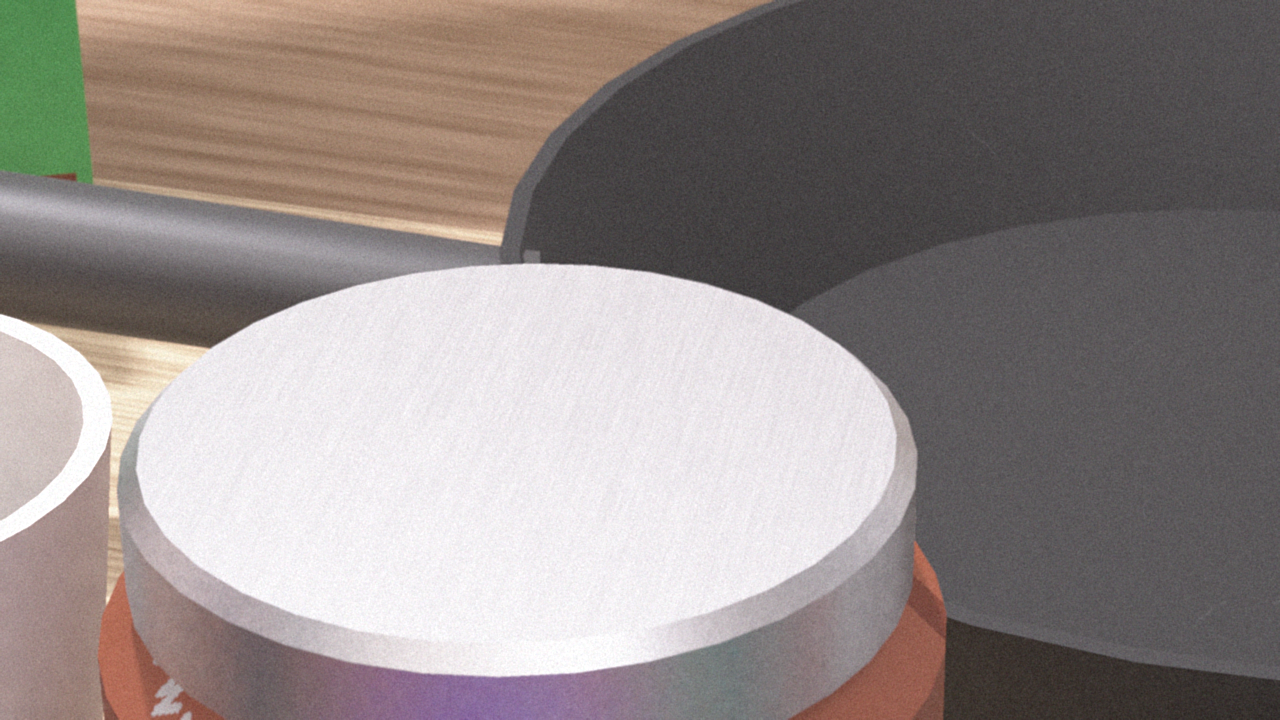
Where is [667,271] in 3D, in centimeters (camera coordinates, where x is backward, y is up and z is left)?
(-57.2, 1.4, -0.4)

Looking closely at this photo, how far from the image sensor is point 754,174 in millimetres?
595

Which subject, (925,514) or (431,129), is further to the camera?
(431,129)

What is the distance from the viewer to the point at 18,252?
1.682 feet

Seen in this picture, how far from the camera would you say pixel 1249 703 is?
0.43m

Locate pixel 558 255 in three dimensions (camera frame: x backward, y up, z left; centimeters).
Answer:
(-54.0, 1.6, 1.2)

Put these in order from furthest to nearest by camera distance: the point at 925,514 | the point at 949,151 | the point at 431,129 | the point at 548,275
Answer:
the point at 431,129, the point at 949,151, the point at 925,514, the point at 548,275

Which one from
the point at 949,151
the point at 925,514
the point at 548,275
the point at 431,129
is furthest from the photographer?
the point at 431,129

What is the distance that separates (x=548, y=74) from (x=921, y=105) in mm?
104

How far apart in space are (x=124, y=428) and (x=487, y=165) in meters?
0.11

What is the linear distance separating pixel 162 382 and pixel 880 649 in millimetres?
275

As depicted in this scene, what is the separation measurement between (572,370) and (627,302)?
0.050ft

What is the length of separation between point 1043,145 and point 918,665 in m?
0.30

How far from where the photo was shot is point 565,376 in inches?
13.56

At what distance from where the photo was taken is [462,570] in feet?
1.03

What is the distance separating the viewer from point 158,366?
1.933ft

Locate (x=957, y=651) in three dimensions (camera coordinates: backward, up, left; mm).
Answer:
(-442, -36, -40)

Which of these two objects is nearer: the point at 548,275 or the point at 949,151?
the point at 548,275

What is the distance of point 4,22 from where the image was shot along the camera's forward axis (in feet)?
1.93

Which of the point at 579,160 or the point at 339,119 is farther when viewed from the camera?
the point at 339,119

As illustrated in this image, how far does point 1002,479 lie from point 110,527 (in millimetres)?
137

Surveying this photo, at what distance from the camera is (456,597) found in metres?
0.31

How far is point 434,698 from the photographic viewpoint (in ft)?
1.00
